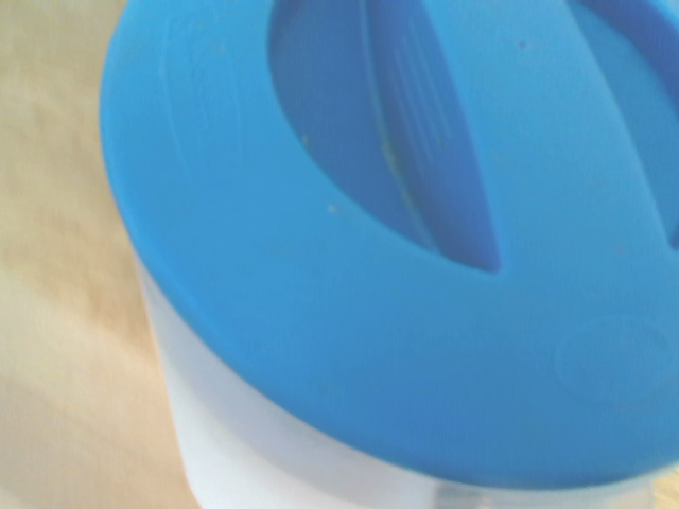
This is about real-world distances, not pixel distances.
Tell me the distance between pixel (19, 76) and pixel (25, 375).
20.5 cm
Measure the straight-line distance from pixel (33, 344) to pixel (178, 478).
11.5 cm
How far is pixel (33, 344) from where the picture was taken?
37.8 cm
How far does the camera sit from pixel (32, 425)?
36.2 cm
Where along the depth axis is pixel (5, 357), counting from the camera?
37.3 cm
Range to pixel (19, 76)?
44.0 cm
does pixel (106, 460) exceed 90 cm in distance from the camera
no
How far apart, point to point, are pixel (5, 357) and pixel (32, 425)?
4.3 cm
